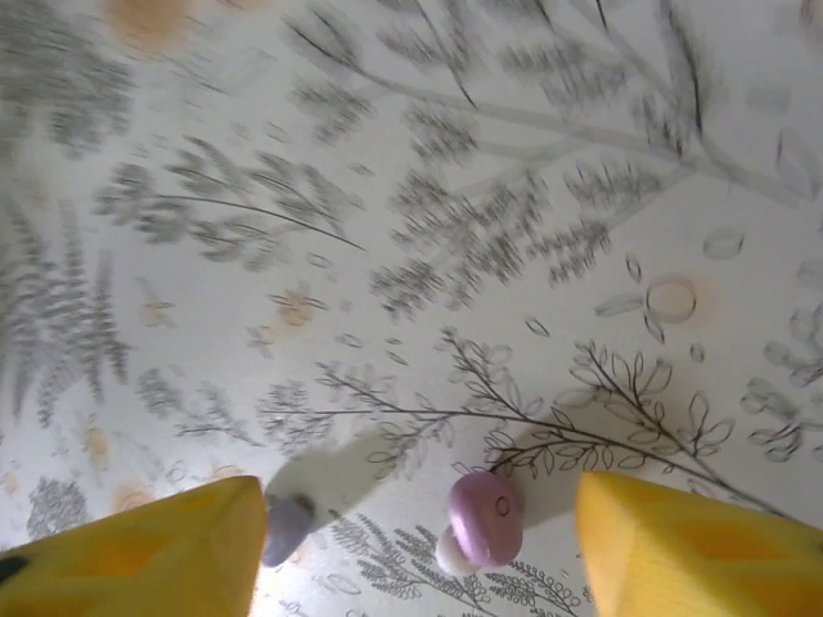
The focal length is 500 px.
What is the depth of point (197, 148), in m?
0.15
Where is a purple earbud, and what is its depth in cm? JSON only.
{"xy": [485, 517], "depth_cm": 11.3}
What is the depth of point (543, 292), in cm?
11.2
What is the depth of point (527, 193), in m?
0.11
